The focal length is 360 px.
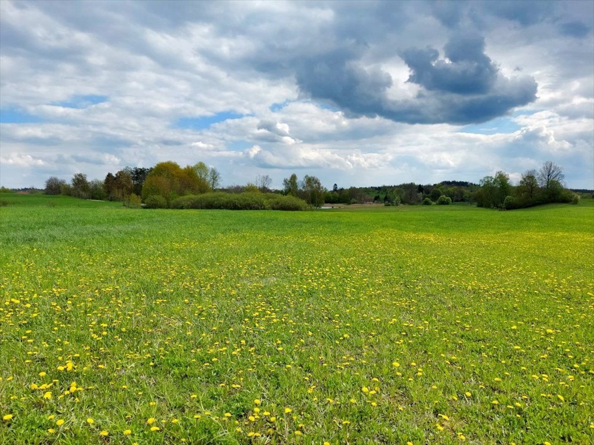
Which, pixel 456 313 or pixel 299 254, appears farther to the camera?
pixel 299 254

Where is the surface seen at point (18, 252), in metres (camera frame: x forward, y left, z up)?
(14.32, 11.24, -1.20)

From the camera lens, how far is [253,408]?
4711mm

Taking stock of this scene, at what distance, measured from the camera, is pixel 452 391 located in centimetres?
520

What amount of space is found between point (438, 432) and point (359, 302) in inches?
197

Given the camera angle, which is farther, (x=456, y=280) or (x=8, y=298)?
(x=456, y=280)

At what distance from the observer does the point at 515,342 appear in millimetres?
6977

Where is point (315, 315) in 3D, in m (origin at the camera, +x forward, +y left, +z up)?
(8.26, -0.42, -2.17)

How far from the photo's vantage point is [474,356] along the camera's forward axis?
633 centimetres

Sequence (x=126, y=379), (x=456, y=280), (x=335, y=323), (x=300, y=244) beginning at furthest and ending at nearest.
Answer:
(x=300, y=244) > (x=456, y=280) > (x=335, y=323) > (x=126, y=379)

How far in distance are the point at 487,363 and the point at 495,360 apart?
0.28 m

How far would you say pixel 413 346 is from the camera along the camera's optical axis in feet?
21.8

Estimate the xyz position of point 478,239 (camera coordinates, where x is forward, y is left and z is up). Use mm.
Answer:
(24766, -12684, -1153)

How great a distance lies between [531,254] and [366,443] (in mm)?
17677

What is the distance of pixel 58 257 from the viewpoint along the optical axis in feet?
44.5

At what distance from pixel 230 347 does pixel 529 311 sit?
7453 millimetres

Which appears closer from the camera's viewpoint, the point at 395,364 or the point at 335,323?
the point at 395,364

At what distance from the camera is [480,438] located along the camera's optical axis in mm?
4285

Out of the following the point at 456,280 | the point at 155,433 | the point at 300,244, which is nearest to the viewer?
the point at 155,433

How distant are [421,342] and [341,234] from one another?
18869 millimetres

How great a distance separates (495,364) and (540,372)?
68 centimetres

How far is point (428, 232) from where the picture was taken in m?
28.4

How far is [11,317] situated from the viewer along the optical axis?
7367mm
